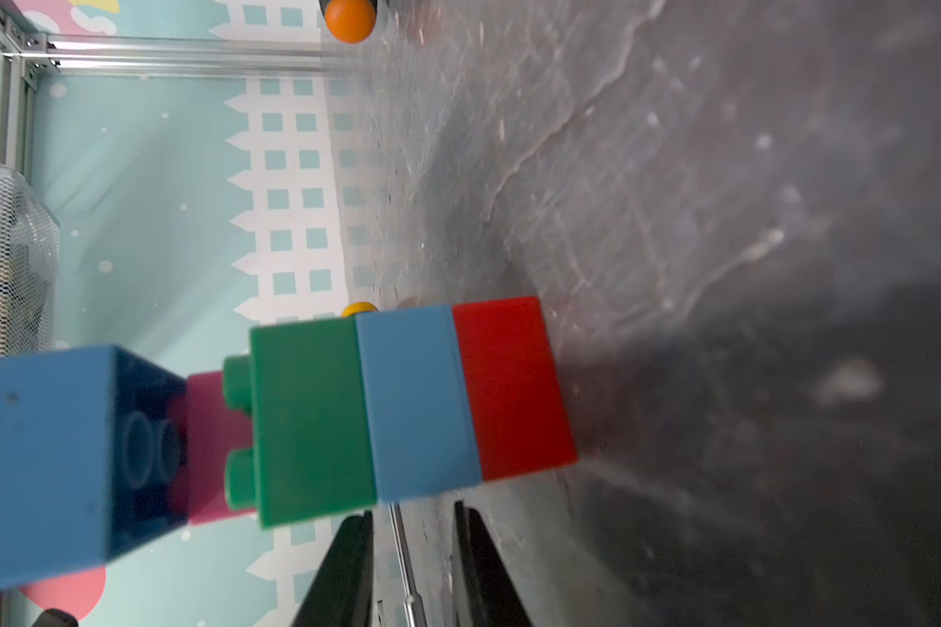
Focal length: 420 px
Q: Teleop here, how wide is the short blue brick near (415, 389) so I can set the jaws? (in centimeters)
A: 1.8 cm
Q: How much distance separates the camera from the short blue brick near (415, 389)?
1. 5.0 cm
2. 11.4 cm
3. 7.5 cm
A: 3.
